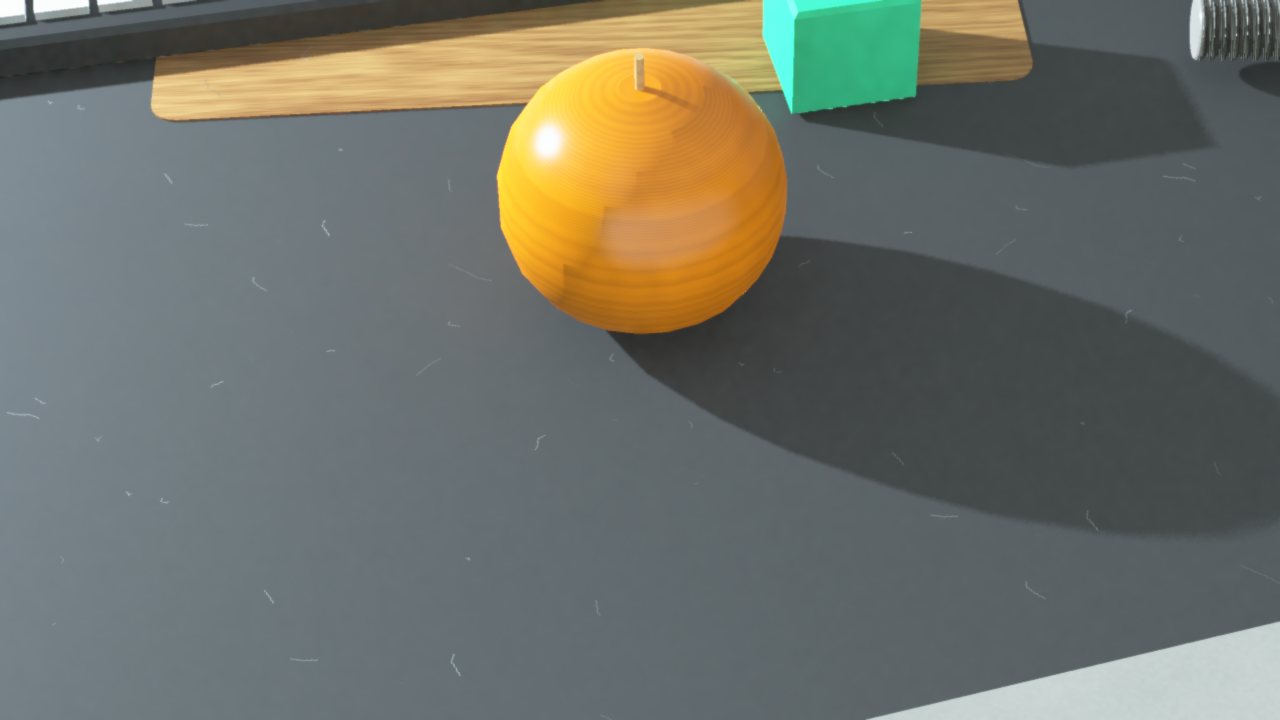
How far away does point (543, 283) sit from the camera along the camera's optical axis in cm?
72.8

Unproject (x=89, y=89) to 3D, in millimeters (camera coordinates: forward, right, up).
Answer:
(833, -165, 81)

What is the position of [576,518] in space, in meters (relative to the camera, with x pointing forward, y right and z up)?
(0.707, -0.016, -0.040)

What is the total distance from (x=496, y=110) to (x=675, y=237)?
5.28 inches

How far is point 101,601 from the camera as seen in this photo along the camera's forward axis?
0.690 meters

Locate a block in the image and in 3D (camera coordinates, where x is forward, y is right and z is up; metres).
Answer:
(843,50), at (0.803, 0.059, 0.090)

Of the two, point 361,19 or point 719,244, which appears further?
point 361,19

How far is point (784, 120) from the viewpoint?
0.817 m

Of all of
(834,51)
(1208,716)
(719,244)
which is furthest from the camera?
(834,51)

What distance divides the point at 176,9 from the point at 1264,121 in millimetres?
326

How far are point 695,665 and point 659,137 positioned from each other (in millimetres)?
135

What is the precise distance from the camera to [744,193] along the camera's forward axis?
28.11 inches

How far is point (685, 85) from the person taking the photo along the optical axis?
719 millimetres

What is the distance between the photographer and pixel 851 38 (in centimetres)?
80.0

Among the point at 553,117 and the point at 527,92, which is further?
the point at 527,92

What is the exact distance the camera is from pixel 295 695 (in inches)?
26.29

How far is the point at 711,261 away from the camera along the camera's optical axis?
0.714 meters

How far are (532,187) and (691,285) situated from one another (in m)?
0.048
